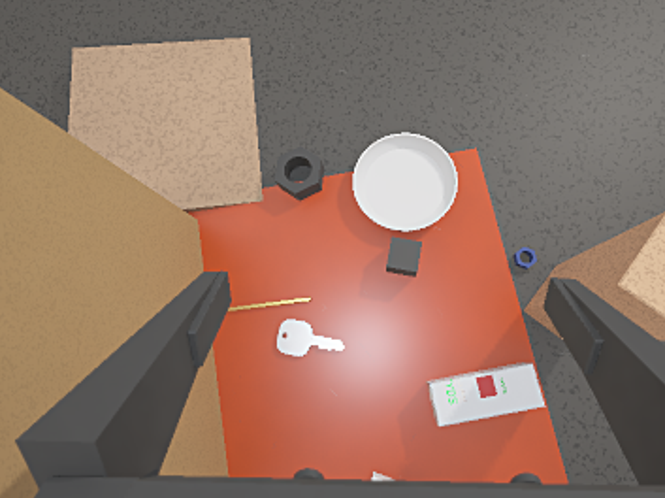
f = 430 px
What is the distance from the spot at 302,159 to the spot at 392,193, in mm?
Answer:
71
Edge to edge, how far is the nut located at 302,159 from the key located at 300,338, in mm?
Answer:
87
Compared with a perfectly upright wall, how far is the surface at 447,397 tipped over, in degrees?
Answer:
90
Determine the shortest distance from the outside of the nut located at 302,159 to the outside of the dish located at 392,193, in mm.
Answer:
24
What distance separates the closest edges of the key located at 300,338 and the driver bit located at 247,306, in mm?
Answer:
10
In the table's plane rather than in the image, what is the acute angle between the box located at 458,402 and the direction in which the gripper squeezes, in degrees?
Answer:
12
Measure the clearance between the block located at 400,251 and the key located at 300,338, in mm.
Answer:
57
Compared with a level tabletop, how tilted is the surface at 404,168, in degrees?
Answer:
0
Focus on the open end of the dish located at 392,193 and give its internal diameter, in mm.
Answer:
72
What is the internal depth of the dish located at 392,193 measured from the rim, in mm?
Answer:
9
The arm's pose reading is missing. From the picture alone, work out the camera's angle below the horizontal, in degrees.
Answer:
75
